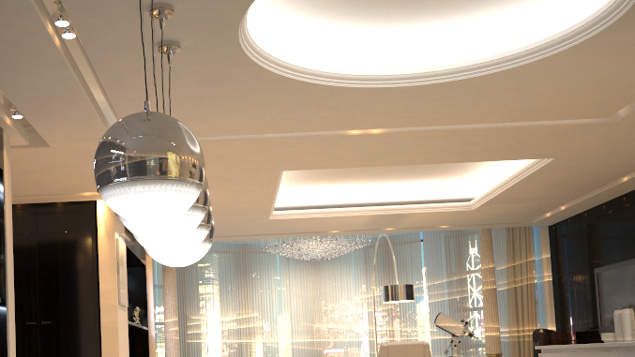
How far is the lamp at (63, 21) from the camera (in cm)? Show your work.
Endpoints: (58, 5), (76, 38)
Physical span ≈ 19.9 cm
Span in pixels = √((76 - 58)² + (38 - 5)²) = 38 px
Focal length ≈ 830 px
Depth = focal length · physical span / span in pixels = 830 · 19.9 / 38 = 434.7 cm
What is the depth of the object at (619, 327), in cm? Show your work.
Endpoints: (617, 308), (619, 341)
Physical span ≈ 20.7 cm
Span in pixels = √((619 - 617)² + (341 - 308)²) = 33 px
Depth = focal length · physical span / span in pixels = 830 · 20.7 / 33 = 520.6 cm
